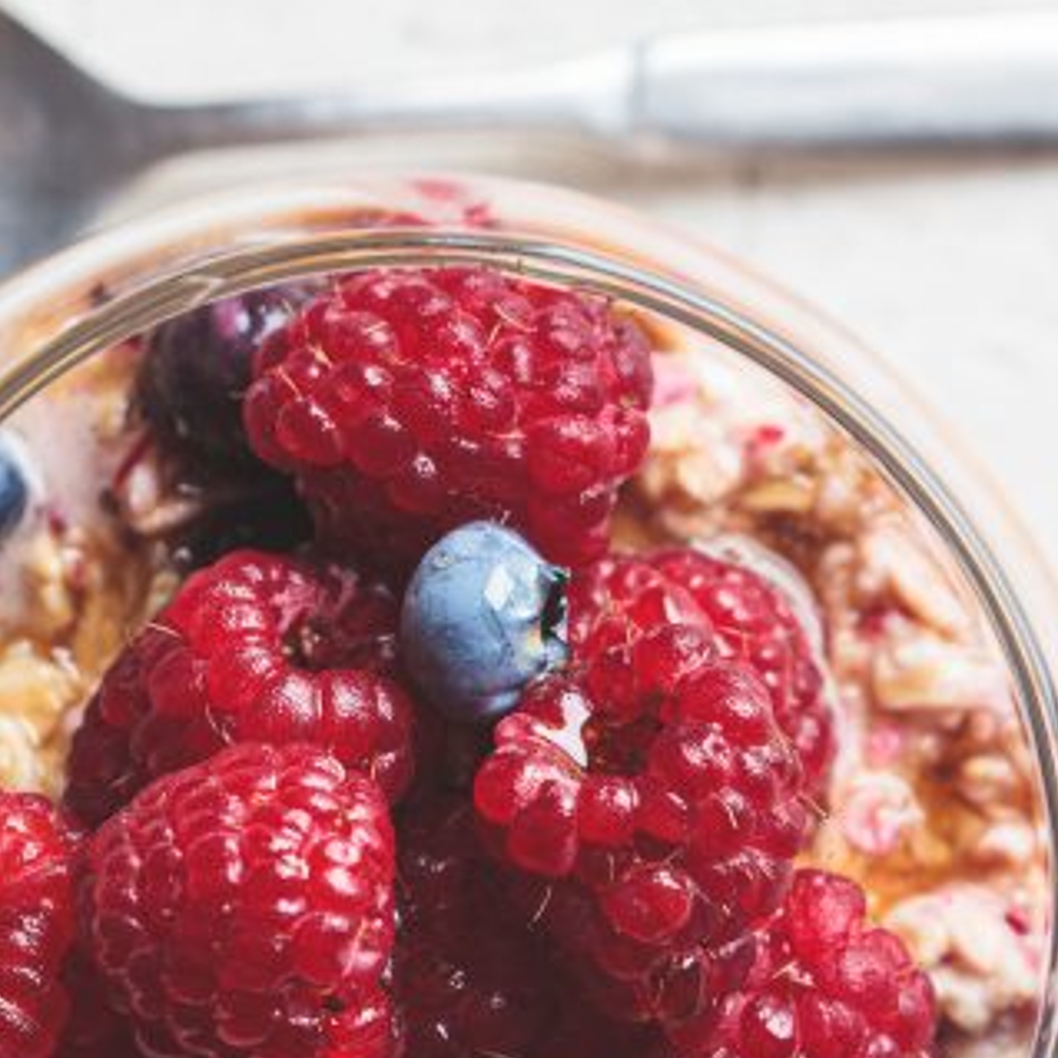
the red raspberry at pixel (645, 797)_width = 2.4 cm
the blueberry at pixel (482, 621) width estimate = 1.1 cm
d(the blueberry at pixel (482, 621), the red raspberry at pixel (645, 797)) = 1.3 cm
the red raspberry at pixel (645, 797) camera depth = 20.3 cm
